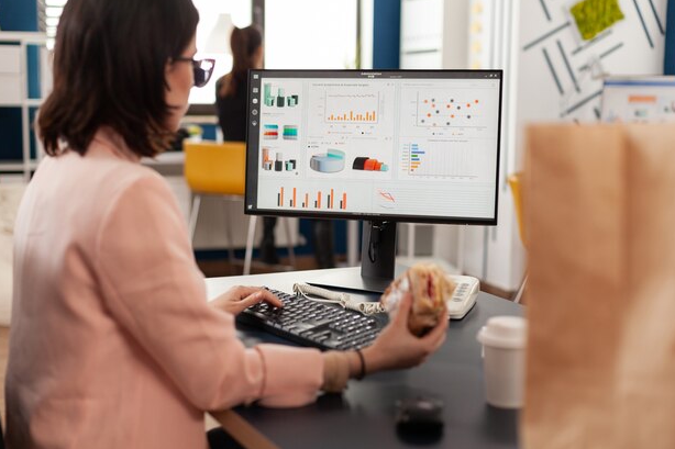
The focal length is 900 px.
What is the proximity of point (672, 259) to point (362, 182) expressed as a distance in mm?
1234

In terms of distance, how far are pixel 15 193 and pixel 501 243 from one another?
2.64m

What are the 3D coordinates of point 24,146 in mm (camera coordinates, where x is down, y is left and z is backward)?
(-438, 1755, -5052)

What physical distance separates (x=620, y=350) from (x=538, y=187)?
0.14 metres

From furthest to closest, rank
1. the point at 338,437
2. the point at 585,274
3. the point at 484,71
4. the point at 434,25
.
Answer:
the point at 434,25 → the point at 484,71 → the point at 338,437 → the point at 585,274

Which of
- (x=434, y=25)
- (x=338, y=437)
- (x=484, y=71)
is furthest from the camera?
(x=434, y=25)

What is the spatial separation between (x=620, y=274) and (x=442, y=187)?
3.91ft

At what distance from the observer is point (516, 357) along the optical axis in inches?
46.2

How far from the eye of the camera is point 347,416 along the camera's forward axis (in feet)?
3.78

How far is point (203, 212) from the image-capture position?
5841 mm

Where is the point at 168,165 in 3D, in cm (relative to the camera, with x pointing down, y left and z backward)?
(-39, 110, -585)

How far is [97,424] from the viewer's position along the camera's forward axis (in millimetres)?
1153

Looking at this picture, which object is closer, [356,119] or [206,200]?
[356,119]

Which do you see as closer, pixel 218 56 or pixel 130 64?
pixel 130 64

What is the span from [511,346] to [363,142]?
2.71 feet

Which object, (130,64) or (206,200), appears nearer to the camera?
(130,64)

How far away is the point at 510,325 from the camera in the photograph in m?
1.18

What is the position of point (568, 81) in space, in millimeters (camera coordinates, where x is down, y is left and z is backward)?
(-808, -1308, -5087)

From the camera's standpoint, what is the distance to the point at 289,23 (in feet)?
20.6

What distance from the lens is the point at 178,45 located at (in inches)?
48.3

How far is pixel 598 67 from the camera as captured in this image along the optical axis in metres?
5.13

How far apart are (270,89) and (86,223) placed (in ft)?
2.91

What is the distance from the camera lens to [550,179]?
0.70 m
